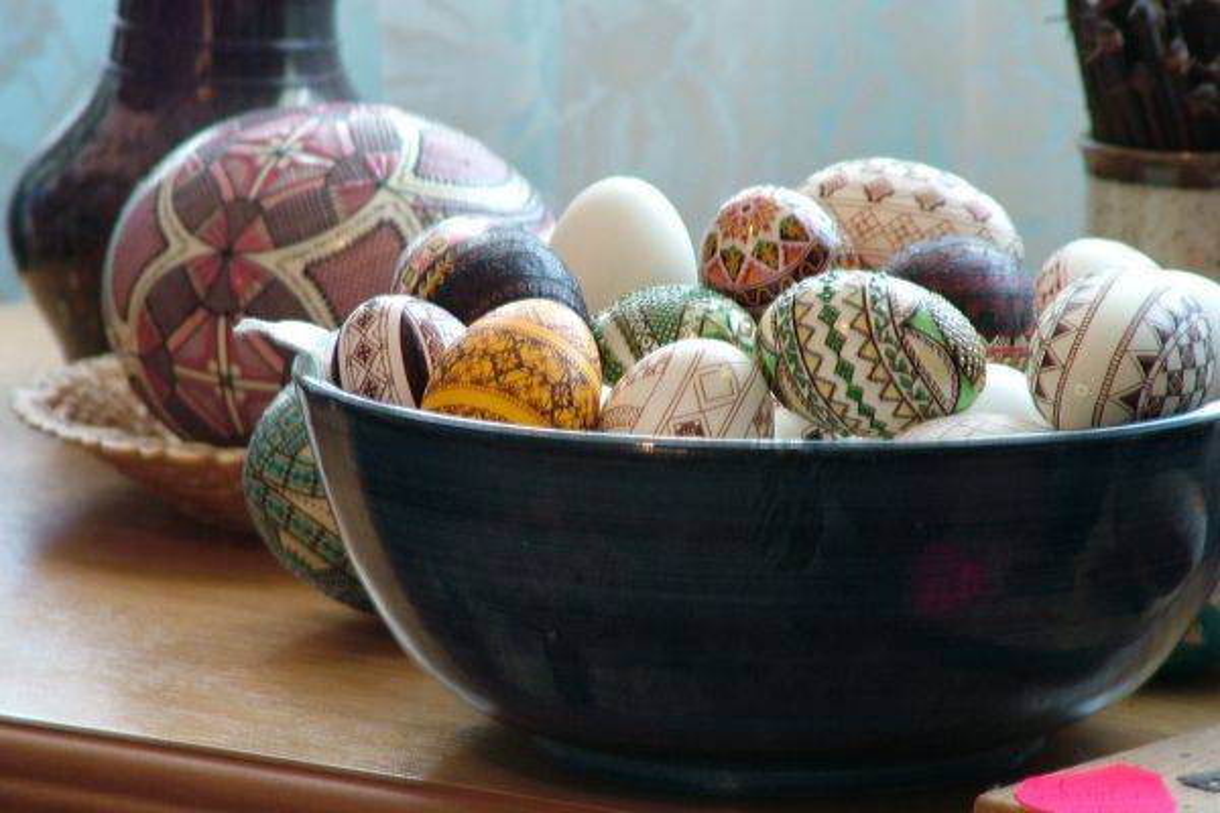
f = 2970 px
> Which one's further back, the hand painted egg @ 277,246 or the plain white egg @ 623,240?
the hand painted egg
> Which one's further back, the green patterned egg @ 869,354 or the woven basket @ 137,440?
the woven basket
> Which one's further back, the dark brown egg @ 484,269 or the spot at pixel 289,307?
the spot at pixel 289,307
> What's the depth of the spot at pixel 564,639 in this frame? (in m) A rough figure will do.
Roughly 0.72 metres.
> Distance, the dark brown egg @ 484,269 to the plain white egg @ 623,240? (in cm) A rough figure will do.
It's about 6 centimetres.
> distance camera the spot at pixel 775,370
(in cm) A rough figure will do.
Approximately 75 centimetres.
